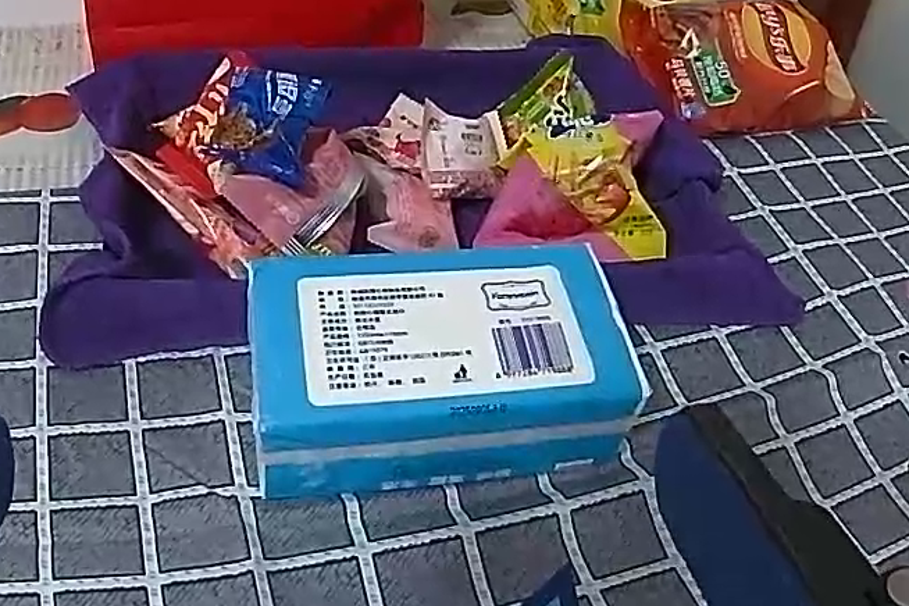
If one arm comes in from the left edge of the photo and another from the right, which arm is nearer to the purple cloth at pixel (143,292), left or right?
Left.
Suppose the purple cloth at pixel (143,292) gets flicked horizontally so it leaves the picture as soon as possible. Does it go right or left?
Left.
